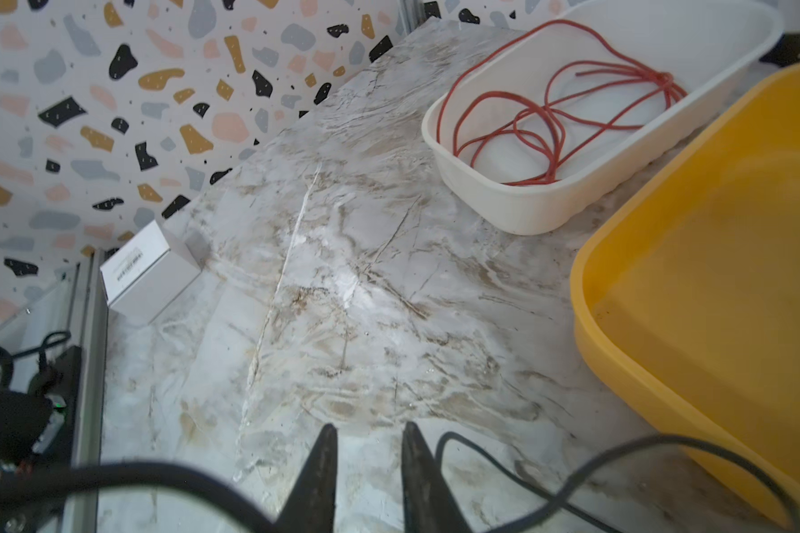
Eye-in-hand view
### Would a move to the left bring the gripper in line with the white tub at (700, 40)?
no

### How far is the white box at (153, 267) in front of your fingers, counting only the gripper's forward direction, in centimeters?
26.3 centimeters

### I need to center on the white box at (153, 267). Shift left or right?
left

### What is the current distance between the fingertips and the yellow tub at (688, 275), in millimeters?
244 millimeters

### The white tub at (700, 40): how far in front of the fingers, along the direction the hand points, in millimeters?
246 millimeters

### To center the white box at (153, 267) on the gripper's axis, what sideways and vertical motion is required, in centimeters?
left: 25.2 centimeters and down: 7.7 centimeters

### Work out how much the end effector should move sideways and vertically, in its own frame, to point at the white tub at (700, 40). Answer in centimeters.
right: 28.5 centimeters and up: 13.2 centimeters

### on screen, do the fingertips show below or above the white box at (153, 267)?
below

